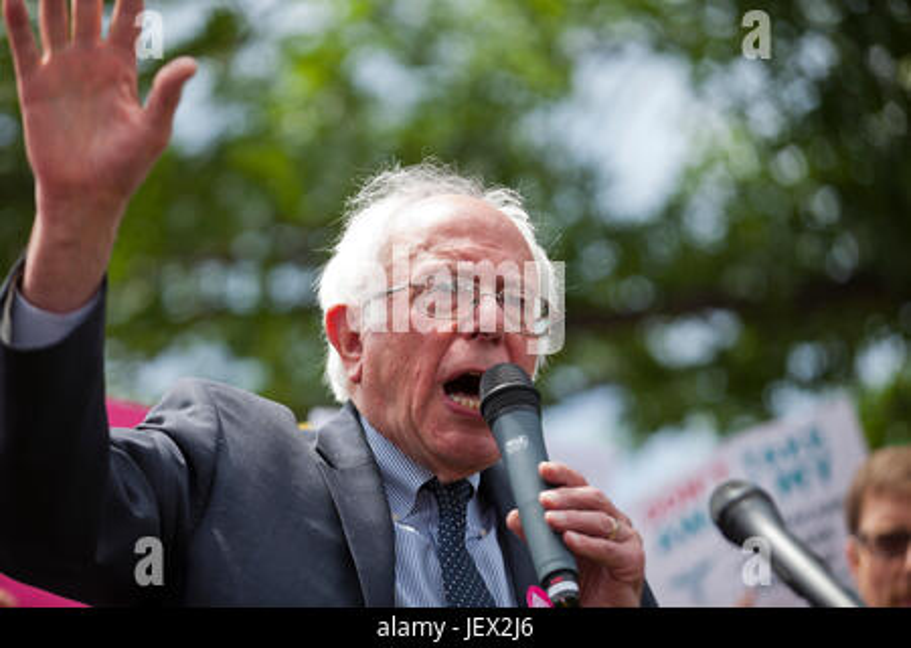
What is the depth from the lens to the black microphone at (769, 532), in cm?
273.0
